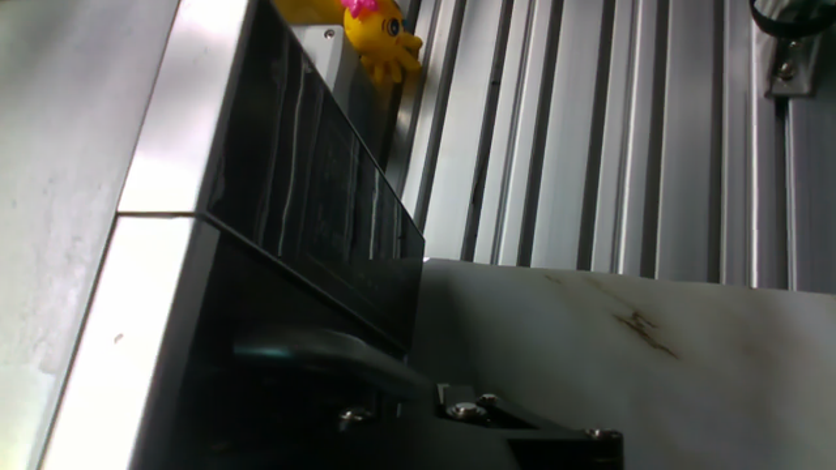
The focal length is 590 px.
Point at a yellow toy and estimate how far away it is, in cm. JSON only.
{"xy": [387, 46], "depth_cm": 45.8}
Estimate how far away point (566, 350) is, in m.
0.379
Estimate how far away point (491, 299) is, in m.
0.401
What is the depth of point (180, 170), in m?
0.162
